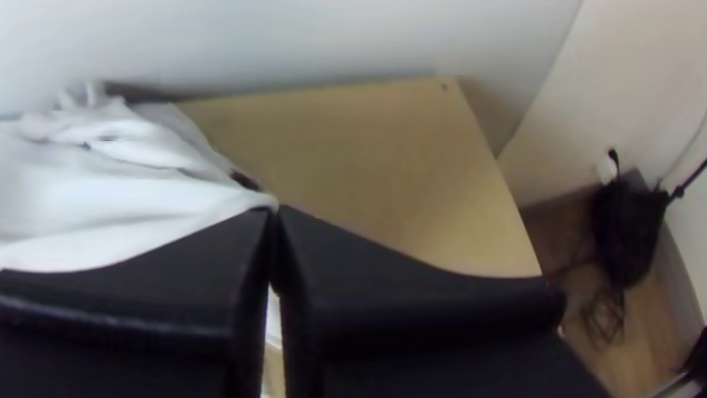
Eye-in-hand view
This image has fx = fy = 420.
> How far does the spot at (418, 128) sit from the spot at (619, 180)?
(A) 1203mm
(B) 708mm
A
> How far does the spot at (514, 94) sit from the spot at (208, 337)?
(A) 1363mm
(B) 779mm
B
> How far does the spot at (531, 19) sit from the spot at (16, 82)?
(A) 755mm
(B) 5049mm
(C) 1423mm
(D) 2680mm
A
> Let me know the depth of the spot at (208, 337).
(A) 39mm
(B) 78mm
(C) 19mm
A
